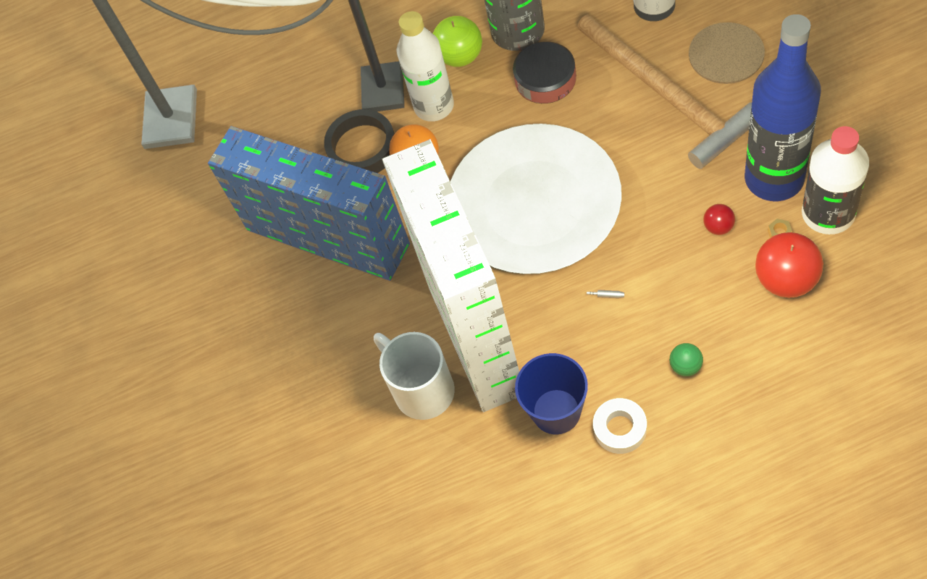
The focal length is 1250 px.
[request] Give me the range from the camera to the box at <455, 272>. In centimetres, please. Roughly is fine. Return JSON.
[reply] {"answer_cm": 125}
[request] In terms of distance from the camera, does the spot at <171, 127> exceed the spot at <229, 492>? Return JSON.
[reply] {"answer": true}
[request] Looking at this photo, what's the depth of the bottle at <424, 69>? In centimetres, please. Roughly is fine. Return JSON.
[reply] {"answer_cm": 162}
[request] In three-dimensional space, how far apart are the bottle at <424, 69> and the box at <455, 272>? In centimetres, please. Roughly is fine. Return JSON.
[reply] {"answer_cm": 45}
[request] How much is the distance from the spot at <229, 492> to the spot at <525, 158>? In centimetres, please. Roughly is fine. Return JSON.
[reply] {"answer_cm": 58}
